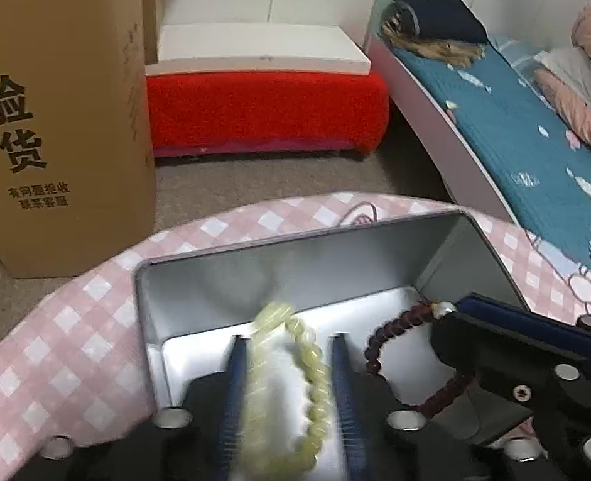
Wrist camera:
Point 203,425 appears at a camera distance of 7.8 cm.
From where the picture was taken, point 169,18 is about 114.7 cm away.
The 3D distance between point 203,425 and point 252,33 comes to 131.0 cm.
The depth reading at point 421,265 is 19.9 cm.
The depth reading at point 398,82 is 119.1 cm.
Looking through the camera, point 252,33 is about 116.0 cm away.
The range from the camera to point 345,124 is 125.2 cm.
